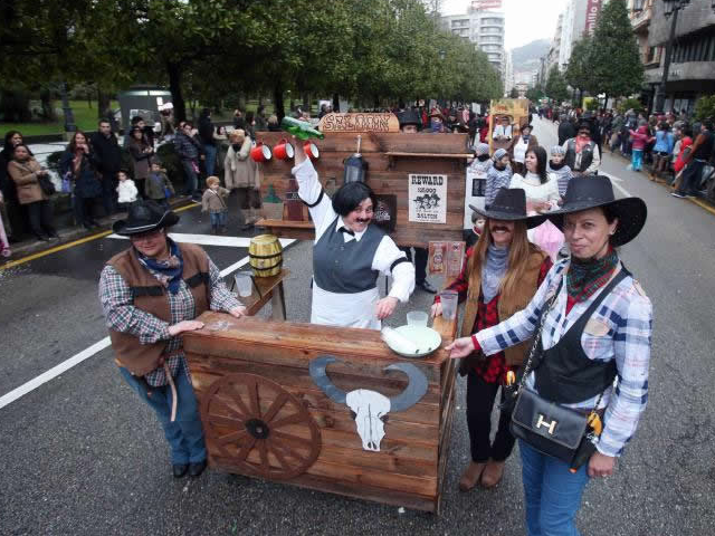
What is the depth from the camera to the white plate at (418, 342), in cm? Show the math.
Edge pixels: (391, 337), (441, 343)
Physical size across the line of sight ≈ 27.5 cm
Apparent size = √((441 - 391)² + (343 - 337)²) = 50 px
Focal length ≈ 470 px
Distance = focal length × physical size / apparent size = 470 × 27.5 / 50 = 258.5 cm
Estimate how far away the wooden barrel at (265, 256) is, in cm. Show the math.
Edge pixels: (265, 234), (265, 277)
Physical size across the line of sight ≈ 37.9 cm
Apparent size = 277 - 234 = 43 px
Distance = focal length × physical size / apparent size = 470 × 37.9 / 43 = 414.3 cm
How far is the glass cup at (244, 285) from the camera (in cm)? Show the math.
Edge pixels: (243, 270), (243, 297)
Physical size across the line of sight ≈ 21.4 cm
Apparent size = 297 - 270 = 27 px
Distance = focal length × physical size / apparent size = 470 × 21.4 / 27 = 372.5 cm
